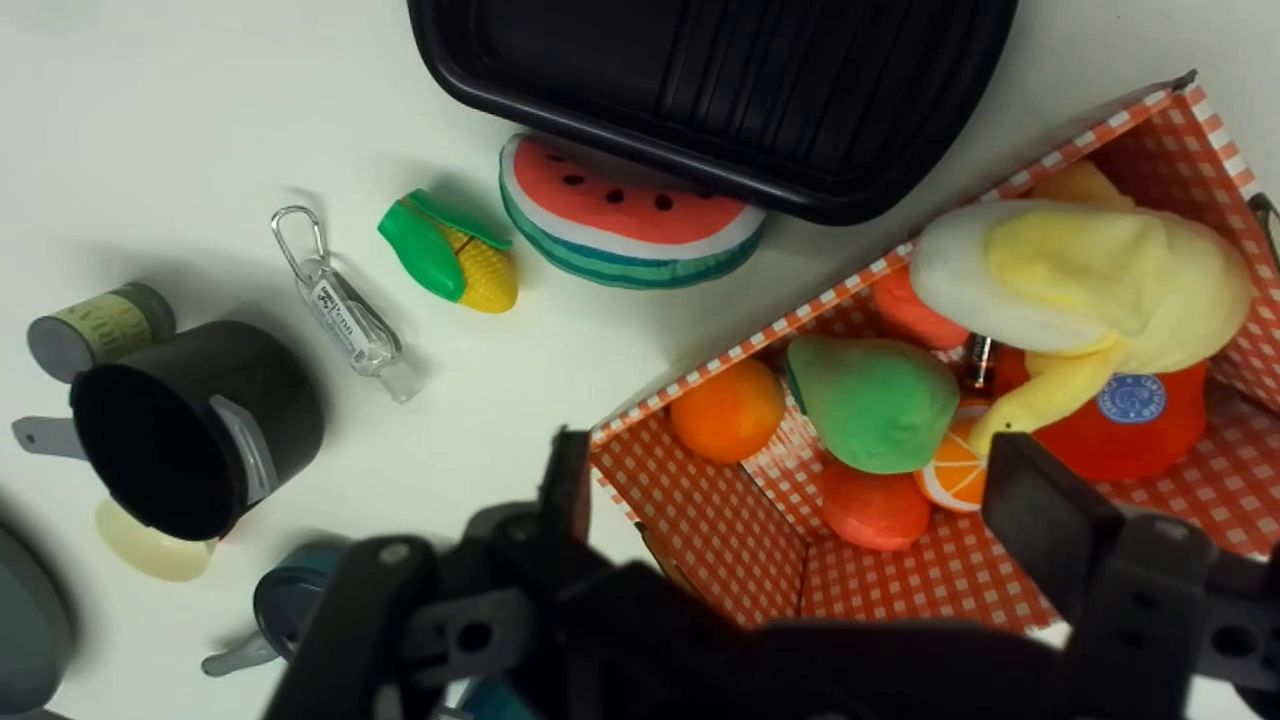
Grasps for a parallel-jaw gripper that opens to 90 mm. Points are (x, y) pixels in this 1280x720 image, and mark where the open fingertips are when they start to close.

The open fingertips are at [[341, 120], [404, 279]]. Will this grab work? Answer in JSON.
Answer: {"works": false, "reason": "slips"}

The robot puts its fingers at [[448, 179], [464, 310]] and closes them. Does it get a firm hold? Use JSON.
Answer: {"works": true}

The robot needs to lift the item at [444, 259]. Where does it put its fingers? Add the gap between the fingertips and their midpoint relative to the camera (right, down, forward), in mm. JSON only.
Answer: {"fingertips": [[431, 165], [478, 323]], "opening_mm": 88, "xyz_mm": [-101, -62, 396]}

